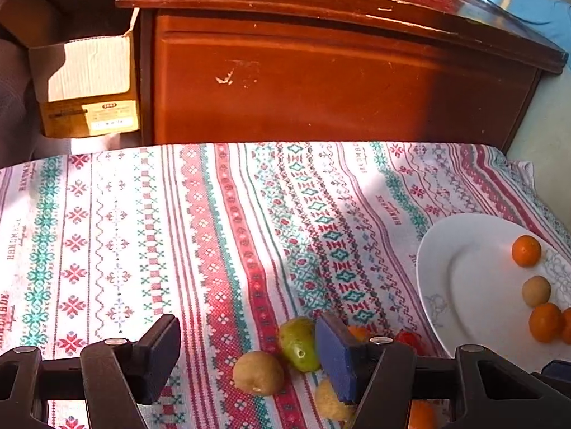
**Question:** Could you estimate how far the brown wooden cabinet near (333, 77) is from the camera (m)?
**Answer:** Approximately 0.371 m.

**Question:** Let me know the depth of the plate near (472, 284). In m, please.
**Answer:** It's 0.306 m away.

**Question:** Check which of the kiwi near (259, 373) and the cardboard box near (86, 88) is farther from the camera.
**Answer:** The cardboard box is further.

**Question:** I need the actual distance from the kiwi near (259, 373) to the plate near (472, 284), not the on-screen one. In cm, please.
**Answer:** Best guess: 20.0 cm.

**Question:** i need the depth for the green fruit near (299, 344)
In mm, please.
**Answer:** Approximately 236 mm.

